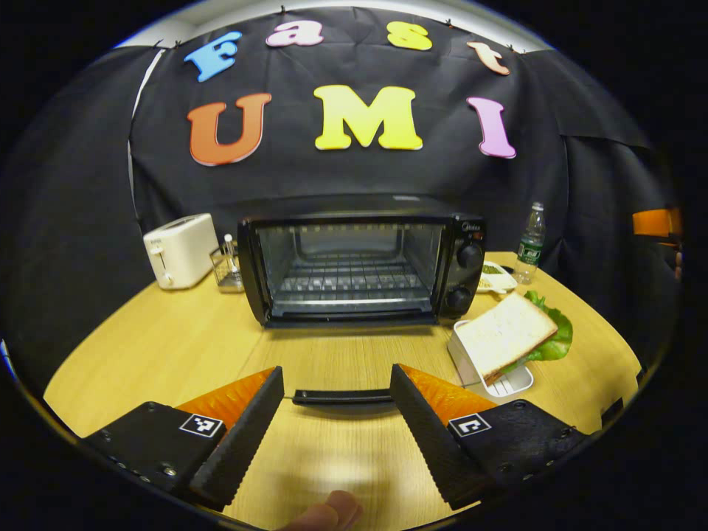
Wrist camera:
If I drew a straight line from the table at (166, 355) to the sandwich at (509, 335), how long would it be?
1: 50.4 centimetres
2: 88.5 centimetres

1: 50.4 centimetres

From the camera, how far is the white box at (464, 363)?
1: 24.9 centimetres
2: 43.9 centimetres

1: 24.9 centimetres

Find the distance between the white box at (464, 363) and the point at (178, 386).
1: 25.3 centimetres
2: 38.5 centimetres
3: 89.3 centimetres
4: 58.7 centimetres

2: 38.5 centimetres

which of the point at (532, 234) and the table at (166, 355) does the camera see from farther away
1: the point at (532, 234)
2: the table at (166, 355)

1: the point at (532, 234)

What is the direct line distance between the point at (293, 314) and the point at (487, 381)?
1: 14.4 centimetres
2: 29.9 centimetres

2: 29.9 centimetres

